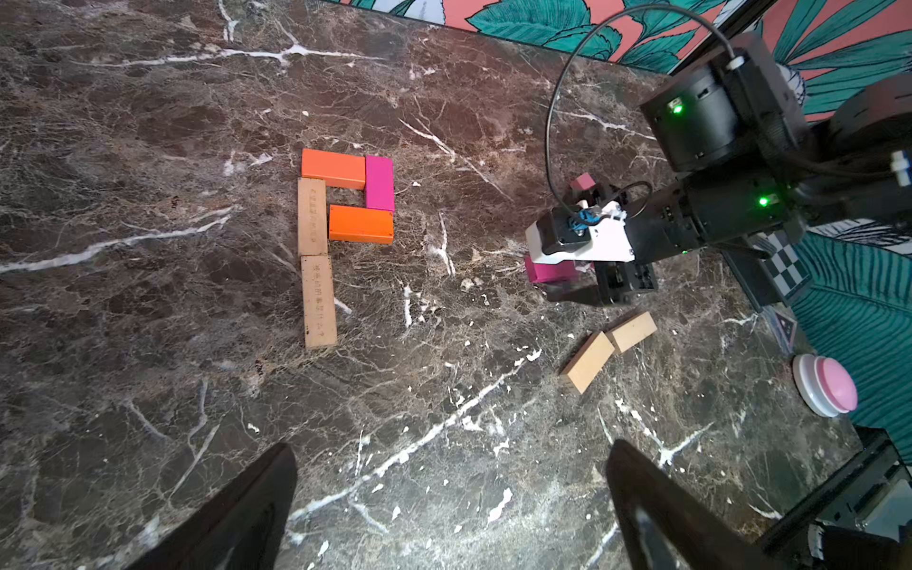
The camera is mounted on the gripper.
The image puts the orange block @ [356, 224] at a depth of thirty-one centimetres.
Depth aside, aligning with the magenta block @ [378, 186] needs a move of seven centimetres to the left and two centimetres up.
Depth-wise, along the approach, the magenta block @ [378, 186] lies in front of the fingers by twenty-seven centimetres.
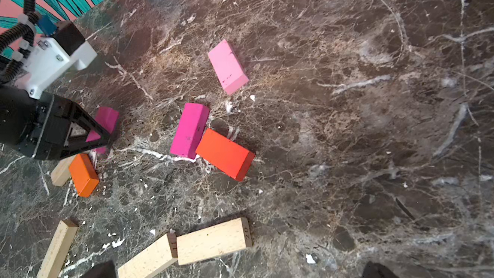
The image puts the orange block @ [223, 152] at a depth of twenty-six centimetres.
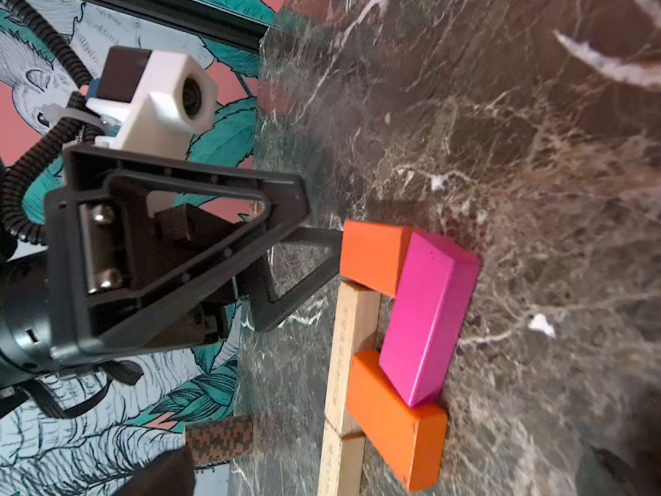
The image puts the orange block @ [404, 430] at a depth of sixteen centimetres.
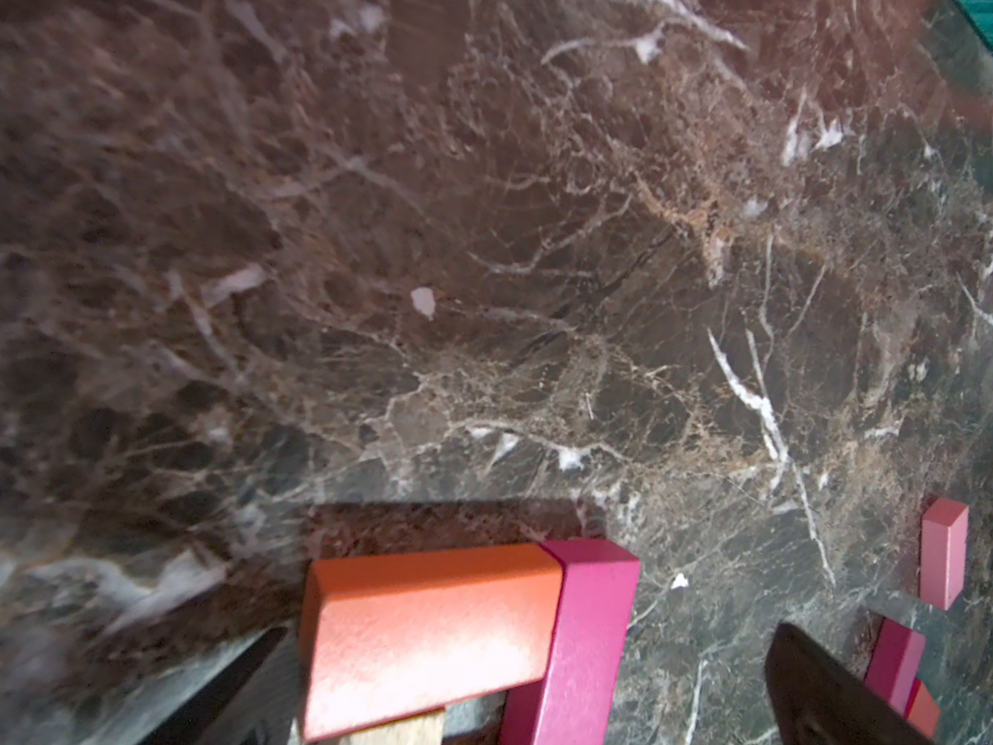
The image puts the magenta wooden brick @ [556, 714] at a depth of thirteen centimetres.
